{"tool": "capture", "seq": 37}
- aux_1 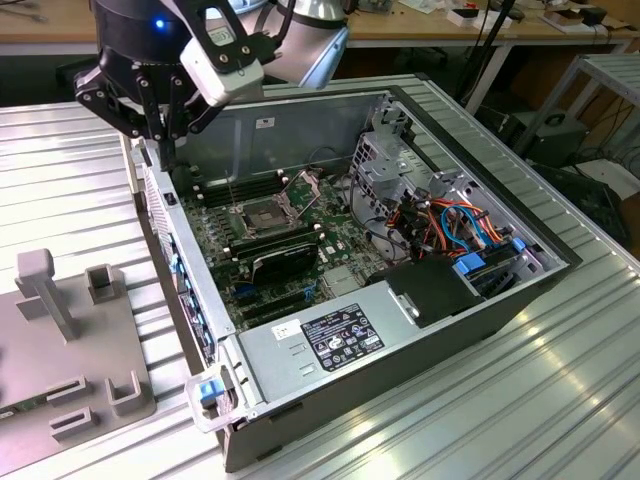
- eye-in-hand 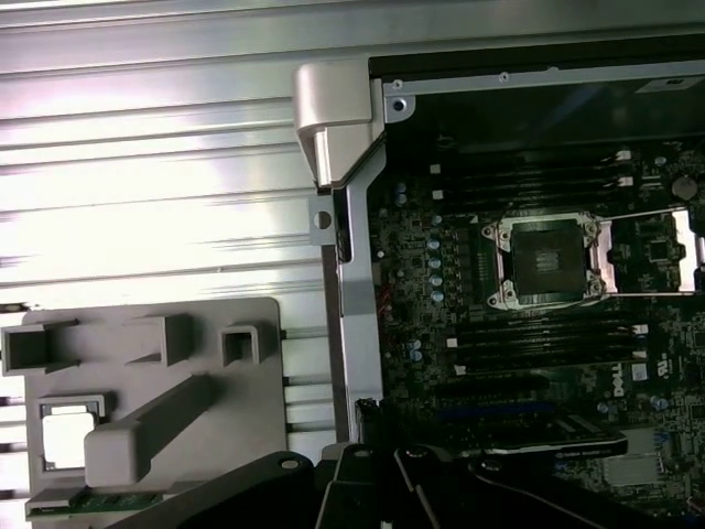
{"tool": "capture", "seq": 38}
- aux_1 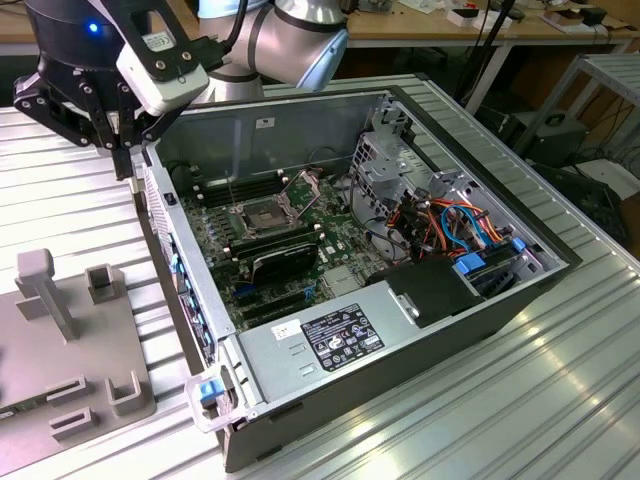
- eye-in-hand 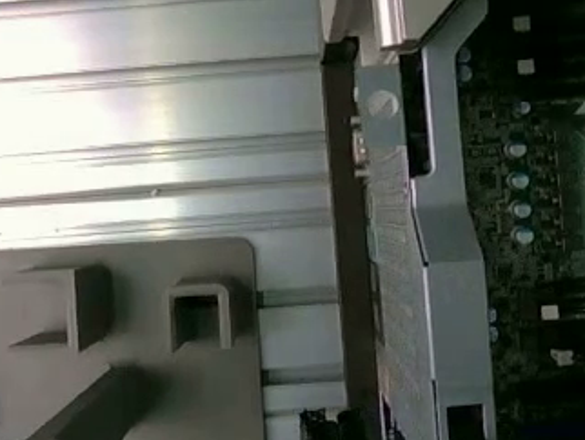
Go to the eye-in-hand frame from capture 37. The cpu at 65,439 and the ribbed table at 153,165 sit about 236 mm from each other.
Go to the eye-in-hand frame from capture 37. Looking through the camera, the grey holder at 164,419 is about 275 mm away.
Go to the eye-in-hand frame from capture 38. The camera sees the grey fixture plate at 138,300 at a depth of 364 mm.
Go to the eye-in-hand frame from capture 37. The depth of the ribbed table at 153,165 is 371 mm.
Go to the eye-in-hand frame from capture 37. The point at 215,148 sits 370 mm from the camera.
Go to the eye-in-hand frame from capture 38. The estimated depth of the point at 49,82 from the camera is 367 mm.
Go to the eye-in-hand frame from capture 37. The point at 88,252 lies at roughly 372 mm from the camera.
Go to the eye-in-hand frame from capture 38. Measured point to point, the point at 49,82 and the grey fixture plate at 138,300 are 121 mm apart.
